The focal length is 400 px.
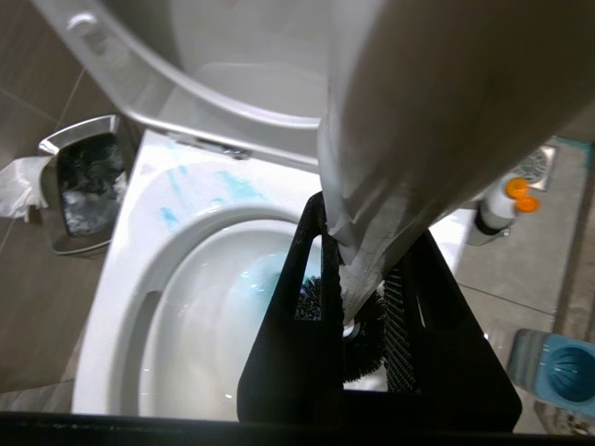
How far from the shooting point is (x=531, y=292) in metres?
0.779

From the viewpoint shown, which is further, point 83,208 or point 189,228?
point 83,208

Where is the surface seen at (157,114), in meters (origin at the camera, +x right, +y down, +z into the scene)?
(-0.154, -0.120, 0.445)

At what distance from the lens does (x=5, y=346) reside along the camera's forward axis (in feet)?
2.528

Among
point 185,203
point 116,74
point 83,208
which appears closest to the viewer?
point 116,74

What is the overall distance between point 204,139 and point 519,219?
68.8 cm

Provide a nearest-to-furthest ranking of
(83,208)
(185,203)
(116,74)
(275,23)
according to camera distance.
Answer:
(275,23), (116,74), (185,203), (83,208)

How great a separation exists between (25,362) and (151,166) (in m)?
0.598

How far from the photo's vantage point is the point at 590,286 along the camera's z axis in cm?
70.9

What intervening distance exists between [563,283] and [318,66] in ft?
2.406

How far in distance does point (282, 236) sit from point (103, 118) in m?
0.391

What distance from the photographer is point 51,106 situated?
28.06 inches

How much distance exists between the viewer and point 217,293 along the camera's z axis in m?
0.598

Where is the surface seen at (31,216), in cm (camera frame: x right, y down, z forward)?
(-48.3, -1.2, 74.3)

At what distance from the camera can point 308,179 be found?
0.460 m

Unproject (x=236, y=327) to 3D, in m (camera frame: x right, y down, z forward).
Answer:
(-0.093, 0.160, 0.613)

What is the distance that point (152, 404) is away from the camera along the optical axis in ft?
1.711

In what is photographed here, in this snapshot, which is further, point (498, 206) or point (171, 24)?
point (498, 206)

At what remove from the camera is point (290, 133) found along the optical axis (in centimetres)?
38.1

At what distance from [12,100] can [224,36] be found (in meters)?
0.518

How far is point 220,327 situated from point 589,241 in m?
0.700

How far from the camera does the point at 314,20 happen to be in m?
0.269
